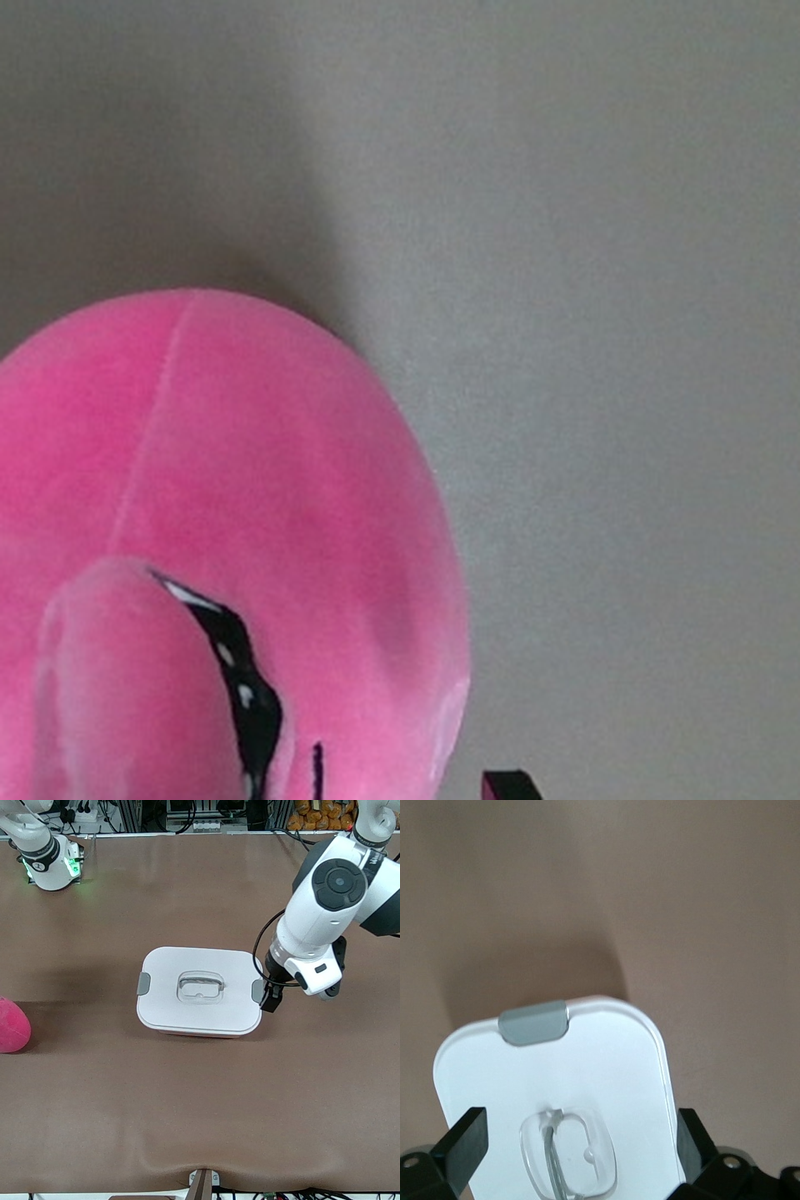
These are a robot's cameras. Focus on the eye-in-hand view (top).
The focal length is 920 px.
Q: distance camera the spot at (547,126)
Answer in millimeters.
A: Roughly 280 mm
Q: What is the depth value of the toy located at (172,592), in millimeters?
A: Roughly 152 mm
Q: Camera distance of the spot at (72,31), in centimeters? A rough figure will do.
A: Roughly 26 cm
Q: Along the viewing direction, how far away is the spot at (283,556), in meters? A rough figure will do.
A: Roughly 0.17 m
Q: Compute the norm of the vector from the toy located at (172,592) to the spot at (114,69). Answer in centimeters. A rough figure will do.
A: Roughly 18 cm
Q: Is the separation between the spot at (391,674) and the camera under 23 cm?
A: Yes
